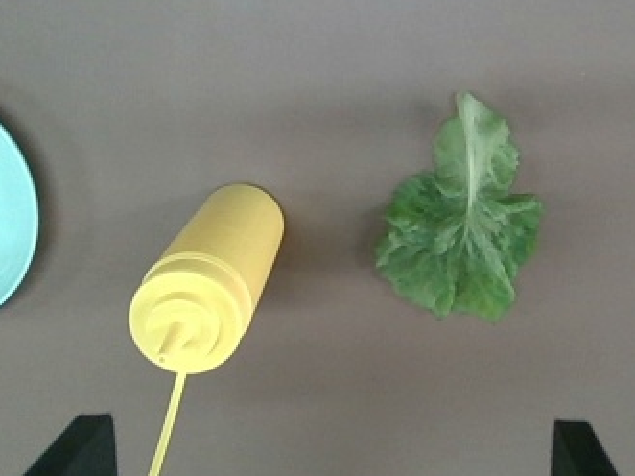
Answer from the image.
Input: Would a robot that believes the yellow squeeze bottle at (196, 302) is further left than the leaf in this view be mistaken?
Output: No
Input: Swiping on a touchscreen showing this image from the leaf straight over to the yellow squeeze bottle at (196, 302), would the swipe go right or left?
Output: Left
